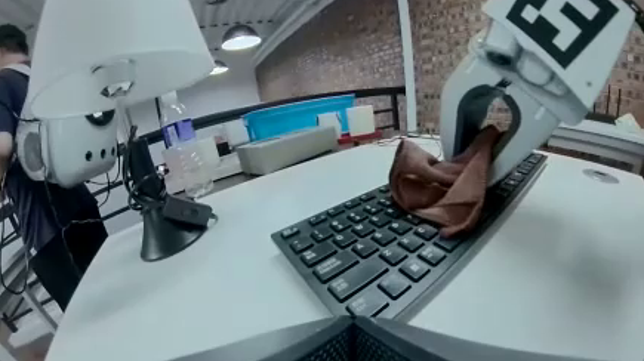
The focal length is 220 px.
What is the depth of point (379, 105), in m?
2.475
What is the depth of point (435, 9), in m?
1.610
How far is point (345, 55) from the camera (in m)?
2.806
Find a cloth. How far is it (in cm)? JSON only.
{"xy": [447, 178], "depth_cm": 18.1}
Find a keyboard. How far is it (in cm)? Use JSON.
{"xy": [353, 244], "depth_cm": 16.9}
